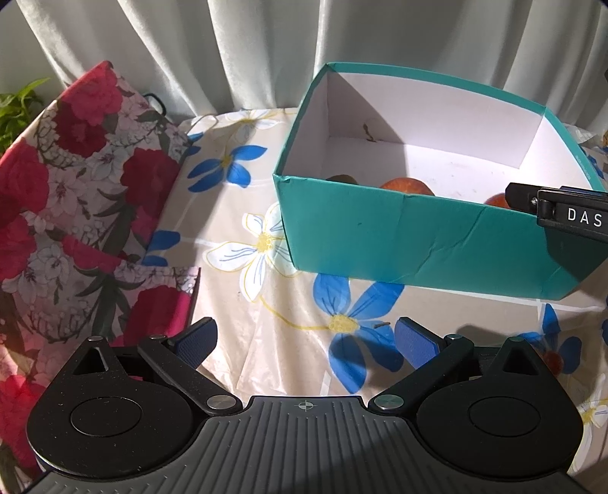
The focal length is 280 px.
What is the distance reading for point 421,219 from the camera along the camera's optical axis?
160 millimetres

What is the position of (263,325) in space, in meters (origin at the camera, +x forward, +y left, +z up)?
(0.224, 0.032, -0.060)

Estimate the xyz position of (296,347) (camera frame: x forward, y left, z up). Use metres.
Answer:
(0.213, 0.006, -0.075)

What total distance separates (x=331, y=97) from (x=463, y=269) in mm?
243

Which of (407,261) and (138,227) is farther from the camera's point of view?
(138,227)

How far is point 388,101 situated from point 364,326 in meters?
0.253

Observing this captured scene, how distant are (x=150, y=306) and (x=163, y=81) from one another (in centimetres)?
36.1

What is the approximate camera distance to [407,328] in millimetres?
122

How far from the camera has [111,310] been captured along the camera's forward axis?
0.237 metres

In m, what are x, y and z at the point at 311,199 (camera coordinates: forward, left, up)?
(0.170, -0.005, 0.031)

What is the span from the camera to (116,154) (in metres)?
0.257

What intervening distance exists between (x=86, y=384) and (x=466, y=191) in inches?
14.04

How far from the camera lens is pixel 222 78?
0.376m

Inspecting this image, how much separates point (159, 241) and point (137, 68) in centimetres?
32.0

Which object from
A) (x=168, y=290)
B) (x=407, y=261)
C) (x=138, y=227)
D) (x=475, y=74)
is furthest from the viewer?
(x=475, y=74)

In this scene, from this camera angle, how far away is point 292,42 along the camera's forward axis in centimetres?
31.5

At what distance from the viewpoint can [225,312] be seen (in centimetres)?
23.5

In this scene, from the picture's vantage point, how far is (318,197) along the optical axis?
167 mm

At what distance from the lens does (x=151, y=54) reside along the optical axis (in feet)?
0.959

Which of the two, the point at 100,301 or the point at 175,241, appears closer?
the point at 100,301

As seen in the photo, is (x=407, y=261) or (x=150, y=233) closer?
(x=407, y=261)

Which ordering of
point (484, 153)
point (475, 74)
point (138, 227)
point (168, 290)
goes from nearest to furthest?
point (168, 290), point (138, 227), point (484, 153), point (475, 74)

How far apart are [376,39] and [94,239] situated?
43.8cm
